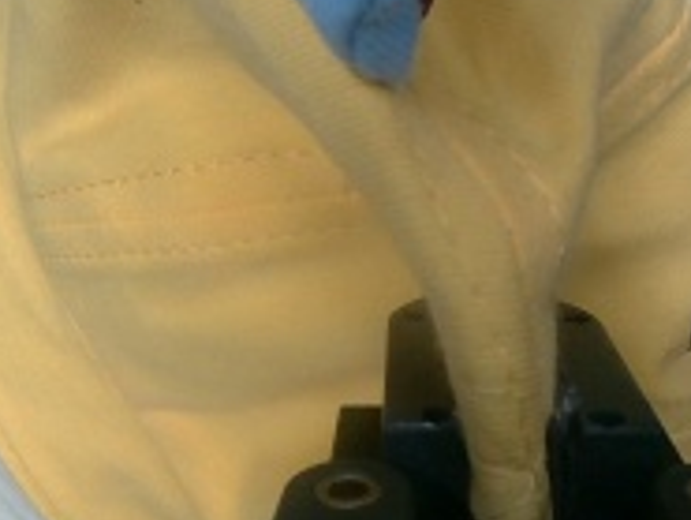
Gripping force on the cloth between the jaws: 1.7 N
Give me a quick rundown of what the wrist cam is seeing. Yellow stitched cloth fills most of the view, and a narrow fold of it runs down between the black gripper jaws. A small blue item is at the top edge, and there's a bit of pale grey in the bottom left corner.
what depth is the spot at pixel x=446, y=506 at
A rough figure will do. The spot at pixel x=446, y=506 sits about 3 inches away.
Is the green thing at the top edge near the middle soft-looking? The thing at the top edge is blue, not green, and it does look soft.
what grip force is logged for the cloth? 1.7 N
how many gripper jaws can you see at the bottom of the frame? Two jaws
